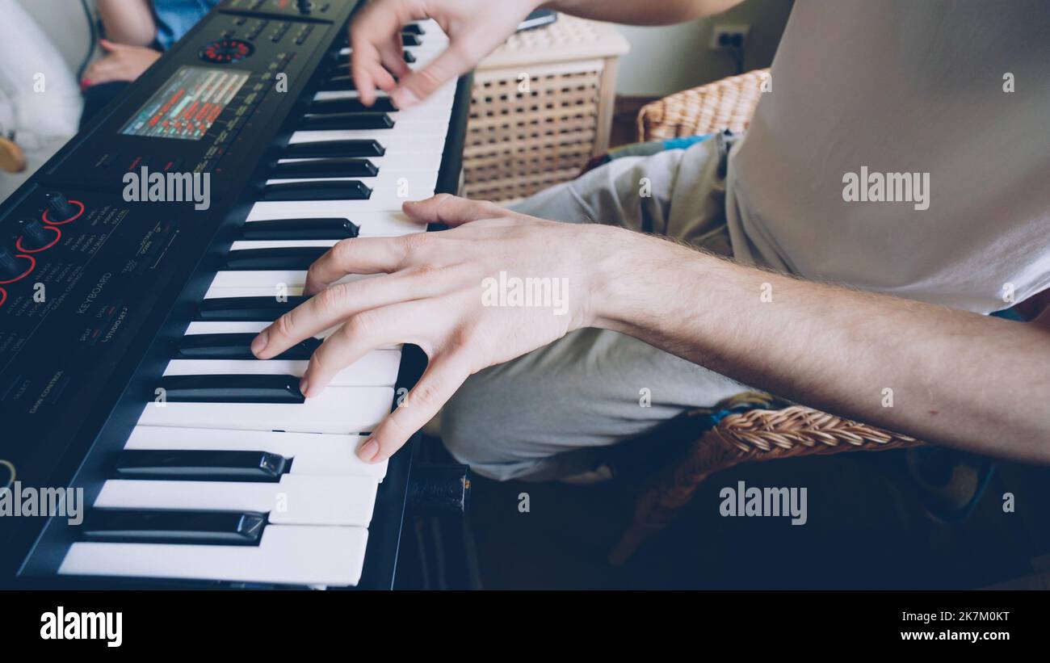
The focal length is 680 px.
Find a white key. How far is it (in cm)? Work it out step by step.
Position in the image: (233, 560)
Edges: (63, 562), (363, 554)
Apparent size = √((363 − 63)² + (562 − 554)²) = 300 px
True size ≈ 13.4 cm
Depth = focal length × true size / apparent size = 680 × 13.4 / 300 = 30.4 cm
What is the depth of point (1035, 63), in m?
0.37
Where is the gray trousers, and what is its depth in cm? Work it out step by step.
Position in the image: (592, 362)
Edges: (507, 479), (712, 139)
Apparent size = √((712 − 507)² + (479 − 139)²) = 397 px
True size ≈ 31.5 cm
Depth = focal length × true size / apparent size = 680 × 31.5 / 397 = 54.0 cm
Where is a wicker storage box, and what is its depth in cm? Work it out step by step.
Position in the image: (541, 109)
Edges: (478, 197), (599, 23)
Apparent size = √((599 − 478)² + (197 − 23)²) = 212 px
True size ≈ 28.6 cm
Depth = focal length × true size / apparent size = 680 × 28.6 / 212 = 91.7 cm
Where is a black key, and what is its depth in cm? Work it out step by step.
Position in the image: (175, 526)
Edges: (85, 526), (263, 528)
Apparent size = √((263 − 85)² + (528 − 526)²) = 178 px
True size ≈ 8.1 cm
Depth = focal length × true size / apparent size = 680 × 8.1 / 178 = 30.9 cm
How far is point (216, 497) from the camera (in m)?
0.32
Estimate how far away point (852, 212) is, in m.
0.46
